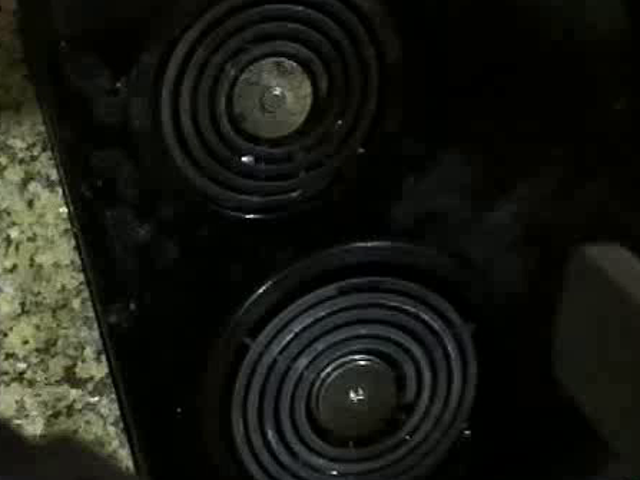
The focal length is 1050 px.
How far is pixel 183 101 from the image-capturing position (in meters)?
0.67

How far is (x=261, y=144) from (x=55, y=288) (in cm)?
18.6

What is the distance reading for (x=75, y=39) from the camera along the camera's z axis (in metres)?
0.63

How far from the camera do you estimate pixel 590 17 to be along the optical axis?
753mm

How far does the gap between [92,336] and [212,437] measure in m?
0.12

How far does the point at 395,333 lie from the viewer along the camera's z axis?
808 millimetres

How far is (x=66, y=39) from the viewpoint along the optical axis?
2.067ft

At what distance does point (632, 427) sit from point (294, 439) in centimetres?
67.1

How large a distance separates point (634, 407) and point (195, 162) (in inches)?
22.07

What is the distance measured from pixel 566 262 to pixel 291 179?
0.23 metres

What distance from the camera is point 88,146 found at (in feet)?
2.19

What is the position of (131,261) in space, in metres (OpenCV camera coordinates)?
(-0.128, 0.015, 0.709)

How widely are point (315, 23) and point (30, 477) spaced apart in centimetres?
61.4

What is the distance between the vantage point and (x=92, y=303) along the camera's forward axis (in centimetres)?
72.1

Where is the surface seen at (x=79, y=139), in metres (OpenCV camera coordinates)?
(-0.154, -0.065, 0.662)

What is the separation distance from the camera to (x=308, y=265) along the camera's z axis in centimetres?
75.7

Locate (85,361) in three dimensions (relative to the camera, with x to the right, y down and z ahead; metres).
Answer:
(-0.176, 0.093, 0.779)

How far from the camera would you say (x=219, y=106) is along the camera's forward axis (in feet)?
2.24
